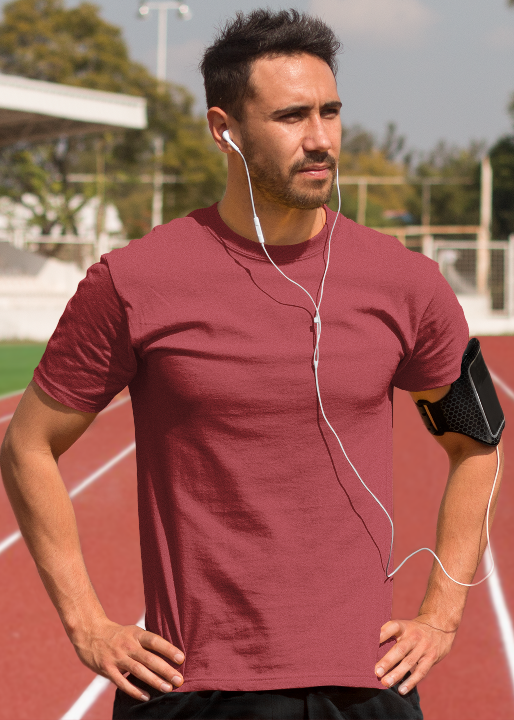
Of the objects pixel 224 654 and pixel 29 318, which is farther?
pixel 29 318

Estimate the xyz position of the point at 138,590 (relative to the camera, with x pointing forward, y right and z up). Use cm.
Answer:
(570, -75, -145)

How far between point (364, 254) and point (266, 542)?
0.60m

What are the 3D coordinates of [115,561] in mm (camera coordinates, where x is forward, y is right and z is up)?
(6262, -978, -1393)

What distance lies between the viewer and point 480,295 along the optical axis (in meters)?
24.4

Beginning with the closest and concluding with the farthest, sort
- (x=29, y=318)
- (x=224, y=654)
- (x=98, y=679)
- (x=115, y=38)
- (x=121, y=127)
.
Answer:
(x=224, y=654), (x=98, y=679), (x=29, y=318), (x=121, y=127), (x=115, y=38)

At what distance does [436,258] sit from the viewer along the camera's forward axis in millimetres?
26438

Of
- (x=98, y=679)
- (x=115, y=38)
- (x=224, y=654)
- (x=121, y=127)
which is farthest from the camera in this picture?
(x=115, y=38)

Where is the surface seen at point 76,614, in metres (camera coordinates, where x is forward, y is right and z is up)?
(1.79, -0.36, -0.50)

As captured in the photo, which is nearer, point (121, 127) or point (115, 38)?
point (121, 127)

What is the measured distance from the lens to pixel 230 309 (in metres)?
1.72

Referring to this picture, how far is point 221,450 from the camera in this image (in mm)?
1685

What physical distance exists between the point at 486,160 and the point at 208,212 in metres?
32.6

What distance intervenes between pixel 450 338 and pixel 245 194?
51 centimetres

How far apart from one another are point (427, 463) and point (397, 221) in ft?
183

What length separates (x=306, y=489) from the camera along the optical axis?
1686 millimetres

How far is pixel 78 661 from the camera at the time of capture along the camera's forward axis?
488 cm

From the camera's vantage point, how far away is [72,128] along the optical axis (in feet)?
91.9

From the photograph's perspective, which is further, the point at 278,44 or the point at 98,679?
the point at 98,679

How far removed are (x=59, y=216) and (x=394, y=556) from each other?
2695 cm

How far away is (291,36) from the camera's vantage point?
1.78m

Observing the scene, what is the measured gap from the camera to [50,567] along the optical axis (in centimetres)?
181

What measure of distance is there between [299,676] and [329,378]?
21.4 inches
